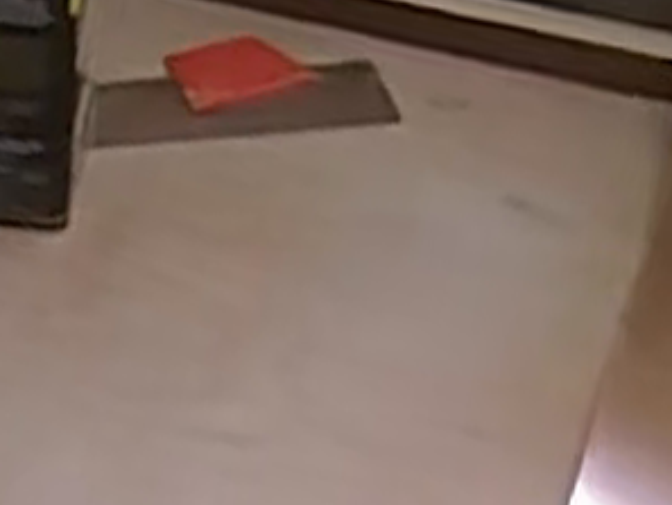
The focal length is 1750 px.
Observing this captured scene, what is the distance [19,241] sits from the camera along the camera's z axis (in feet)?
3.971

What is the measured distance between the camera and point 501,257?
129.3 cm

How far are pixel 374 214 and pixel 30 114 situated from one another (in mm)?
268

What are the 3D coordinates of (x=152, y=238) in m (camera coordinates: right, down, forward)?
(-0.127, -0.009, 1.216)

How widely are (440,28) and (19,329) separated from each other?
48.8cm

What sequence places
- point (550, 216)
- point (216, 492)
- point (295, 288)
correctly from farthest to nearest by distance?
1. point (550, 216)
2. point (295, 288)
3. point (216, 492)

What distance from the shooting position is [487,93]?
1459 millimetres

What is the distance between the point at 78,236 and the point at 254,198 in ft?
0.483

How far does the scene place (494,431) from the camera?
1150mm

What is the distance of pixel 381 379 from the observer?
115.0 cm

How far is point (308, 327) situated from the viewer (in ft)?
3.849

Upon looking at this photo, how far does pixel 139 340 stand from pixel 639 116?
48.6cm

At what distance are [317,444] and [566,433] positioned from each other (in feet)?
0.549

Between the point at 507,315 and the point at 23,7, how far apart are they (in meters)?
0.394

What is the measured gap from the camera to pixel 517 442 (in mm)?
1146

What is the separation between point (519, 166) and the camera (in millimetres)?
1379

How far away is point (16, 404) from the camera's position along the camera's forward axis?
3.579ft

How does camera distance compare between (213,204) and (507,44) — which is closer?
(213,204)

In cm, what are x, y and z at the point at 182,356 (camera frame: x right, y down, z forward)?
(-10.1, 6.9, 116.1)

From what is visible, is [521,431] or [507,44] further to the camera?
[507,44]

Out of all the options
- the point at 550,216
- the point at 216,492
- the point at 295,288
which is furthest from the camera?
the point at 550,216

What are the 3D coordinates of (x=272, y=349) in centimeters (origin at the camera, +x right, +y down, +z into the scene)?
(-4.2, 6.4, 116.7)

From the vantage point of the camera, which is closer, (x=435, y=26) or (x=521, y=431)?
(x=521, y=431)
